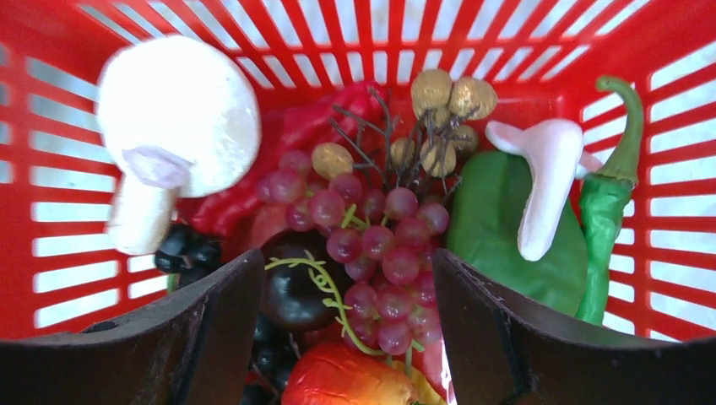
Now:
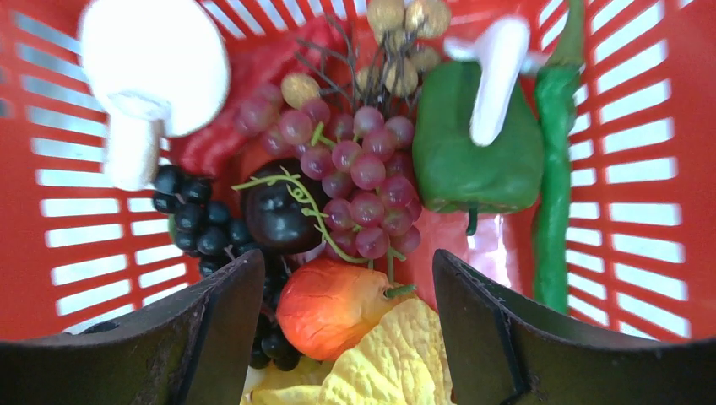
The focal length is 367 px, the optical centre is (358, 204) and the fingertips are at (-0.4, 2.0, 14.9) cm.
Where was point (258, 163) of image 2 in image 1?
[276, 230]
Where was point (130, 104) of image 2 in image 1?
[147, 165]
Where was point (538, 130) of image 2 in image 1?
[583, 243]
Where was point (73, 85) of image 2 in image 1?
[83, 136]
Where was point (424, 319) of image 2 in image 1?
out of view
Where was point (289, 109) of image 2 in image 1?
[319, 182]
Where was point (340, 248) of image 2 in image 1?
[359, 341]
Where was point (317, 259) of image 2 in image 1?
[332, 345]
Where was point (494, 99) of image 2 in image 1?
[546, 214]
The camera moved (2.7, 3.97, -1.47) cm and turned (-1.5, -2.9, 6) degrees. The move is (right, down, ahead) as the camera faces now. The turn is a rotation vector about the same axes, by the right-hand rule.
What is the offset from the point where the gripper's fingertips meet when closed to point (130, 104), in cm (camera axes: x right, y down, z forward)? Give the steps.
In image 1: (147, 165)
Lens distortion: small
Without the rotation = (147, 165) rotated by (1.5, 2.9, -6) degrees = (167, 177)
Disparity in y = 177 - 104 = 73 px
Pixels from centre = 177 - 204 = -27 px
Depth = (focal length * move down - pixels from centre * move ahead) / disparity = (367 * 3.97 - (-27) * (-1.47)) / 73 = (1456.99 - 39.69) / 73 = 1417.3 / 73 = 19.4 cm
Right of the camera: about -12.2 cm
Down from the camera: about -5.4 cm
From the fingertips = (right, down, depth) - fingertips = (-12.2, -5.4, 19.4) - (-0.4, 2.0, 14.9) = (-11.8, -7.4, 4.5) cm
Would closing now pinch that exact spot? no
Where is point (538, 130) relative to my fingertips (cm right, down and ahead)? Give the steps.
In image 1: (583, 243)
Lens distortion: small
Without the rotation = (583, 243) rotated by (1.5, 2.9, -6) degrees = (611, 209)
Disparity in y = 209 - 130 = 79 px
Pixels from centre = 209 - 204 = 5 px
Depth = (focal length * move down - pixels from centre * move ahead) / disparity = (367 * 3.97 - 5 * (-1.47)) / 79 = (1456.99 - (-7.35)) / 79 = 1464.34 / 79 = 18.5 cm
Right of the camera = (x - centre x) * depth / focal length = (538 - 358) * 18.5 / 367 = 9.1 cm
Down from the camera = (y - centre y) * depth / focal length = (130 - 204) * 18.5 / 367 = -3.7 cm
From the fingertips = (right, down, depth) - fingertips = (9.1, -3.7, 18.5) - (-0.4, 2.0, 14.9) = (9.5, -5.7, 3.6) cm
Would closing now pinch that exact spot? no
